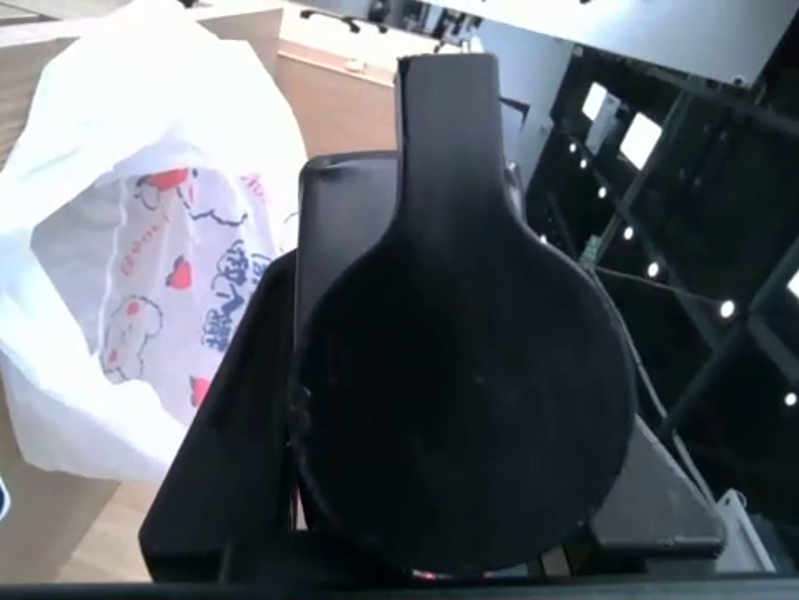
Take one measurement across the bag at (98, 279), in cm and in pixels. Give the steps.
Physical size ≈ 29.0 cm
Opposite edges: (13, 429), (236, 40)
Apparent size = √((236 − 13)² + (429 − 40)²) = 448 px
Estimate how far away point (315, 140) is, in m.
0.791
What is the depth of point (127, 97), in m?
0.275
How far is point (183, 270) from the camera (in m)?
0.493
